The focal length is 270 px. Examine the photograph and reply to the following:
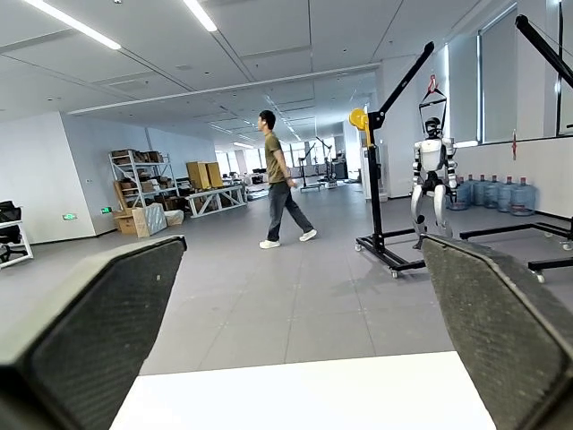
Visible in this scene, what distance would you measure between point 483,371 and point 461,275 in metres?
0.024

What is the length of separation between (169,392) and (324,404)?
226mm

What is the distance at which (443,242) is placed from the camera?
8.3 cm

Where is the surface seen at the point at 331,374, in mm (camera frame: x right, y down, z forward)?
(51, 204, 381)

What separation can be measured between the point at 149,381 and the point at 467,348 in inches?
19.14

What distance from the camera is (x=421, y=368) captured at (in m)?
0.367

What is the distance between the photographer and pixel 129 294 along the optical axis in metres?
0.068

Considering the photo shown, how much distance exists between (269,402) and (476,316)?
1.172 ft

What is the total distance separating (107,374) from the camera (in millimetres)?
61

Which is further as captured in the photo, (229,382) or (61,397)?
(229,382)

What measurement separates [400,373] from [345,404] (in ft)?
0.293

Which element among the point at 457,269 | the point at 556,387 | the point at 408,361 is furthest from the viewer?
the point at 408,361

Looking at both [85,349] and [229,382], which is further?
[229,382]

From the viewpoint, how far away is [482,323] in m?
0.067

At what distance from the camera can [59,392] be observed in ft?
0.160

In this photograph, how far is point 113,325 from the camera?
0.207 ft

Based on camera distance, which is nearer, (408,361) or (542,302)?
(542,302)

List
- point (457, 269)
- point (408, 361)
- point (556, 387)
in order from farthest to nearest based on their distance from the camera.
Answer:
point (408, 361), point (457, 269), point (556, 387)

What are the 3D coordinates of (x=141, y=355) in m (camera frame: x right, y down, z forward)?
(-0.041, 0.034, 0.073)

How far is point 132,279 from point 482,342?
0.293 feet

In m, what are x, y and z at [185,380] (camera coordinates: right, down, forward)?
(-0.166, 0.230, 0.413)

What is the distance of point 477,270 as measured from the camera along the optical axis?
0.222 feet

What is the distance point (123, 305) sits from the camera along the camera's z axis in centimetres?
6.6
